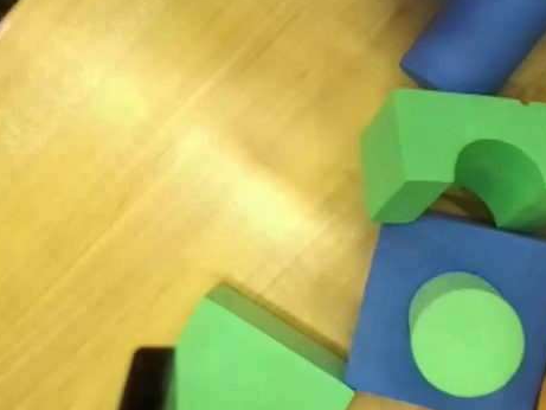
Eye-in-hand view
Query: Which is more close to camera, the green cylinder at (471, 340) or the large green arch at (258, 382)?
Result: The green cylinder.
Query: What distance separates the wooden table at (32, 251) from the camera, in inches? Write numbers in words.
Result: Sixteen inches.
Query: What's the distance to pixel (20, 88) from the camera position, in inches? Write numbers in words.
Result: Sixteen inches.
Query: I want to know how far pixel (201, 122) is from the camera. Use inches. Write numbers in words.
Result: Fifteen inches.
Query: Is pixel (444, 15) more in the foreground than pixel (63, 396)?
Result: Yes.
